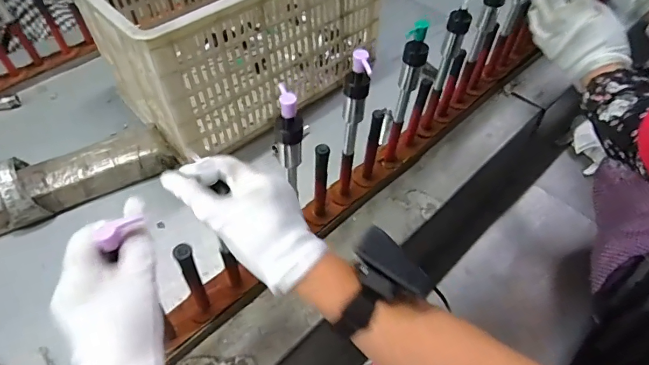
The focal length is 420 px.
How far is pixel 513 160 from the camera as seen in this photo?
830mm

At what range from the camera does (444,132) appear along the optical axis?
29.43 inches

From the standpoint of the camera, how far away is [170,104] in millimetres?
586

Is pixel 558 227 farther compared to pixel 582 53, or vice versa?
pixel 558 227

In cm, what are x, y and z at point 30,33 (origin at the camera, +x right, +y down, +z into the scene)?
(-69.7, -35.4, 99.3)

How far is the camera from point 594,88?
0.582m

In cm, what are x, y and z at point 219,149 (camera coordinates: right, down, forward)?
(-17.4, -5.5, 70.3)

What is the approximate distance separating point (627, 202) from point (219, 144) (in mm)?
673

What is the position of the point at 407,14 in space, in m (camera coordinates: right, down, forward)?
(0.210, -0.425, 1.061)

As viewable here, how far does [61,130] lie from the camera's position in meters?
0.809

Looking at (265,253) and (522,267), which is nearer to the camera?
(265,253)

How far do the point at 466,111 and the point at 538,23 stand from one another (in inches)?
7.28

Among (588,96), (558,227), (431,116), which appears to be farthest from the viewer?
(558,227)

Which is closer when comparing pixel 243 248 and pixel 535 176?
pixel 243 248

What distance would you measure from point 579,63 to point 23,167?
86.7 centimetres

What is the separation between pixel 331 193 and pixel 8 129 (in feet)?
2.056

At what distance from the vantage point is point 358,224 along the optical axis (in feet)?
2.118

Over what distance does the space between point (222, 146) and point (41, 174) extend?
0.881ft

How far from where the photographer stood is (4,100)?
775mm

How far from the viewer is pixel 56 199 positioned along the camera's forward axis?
2.059ft

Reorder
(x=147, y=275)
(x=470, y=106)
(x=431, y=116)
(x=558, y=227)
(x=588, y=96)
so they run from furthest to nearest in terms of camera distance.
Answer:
1. (x=558, y=227)
2. (x=470, y=106)
3. (x=431, y=116)
4. (x=588, y=96)
5. (x=147, y=275)

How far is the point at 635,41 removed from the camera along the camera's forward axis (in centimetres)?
76.6

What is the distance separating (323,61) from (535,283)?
0.579 m
